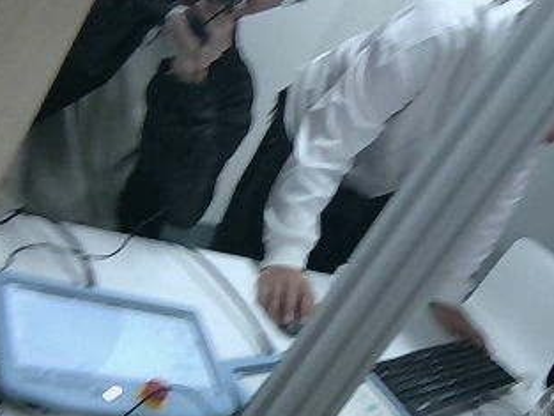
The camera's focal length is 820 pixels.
Of pixel (62, 296) and pixel (200, 291), the camera is farther from pixel (200, 291).
The estimated depth of pixel (50, 335) from the camera is 94cm.
Pixel (15, 266) appears at a camera distance of 105cm.
Pixel (248, 277) sits 131cm from the camera.
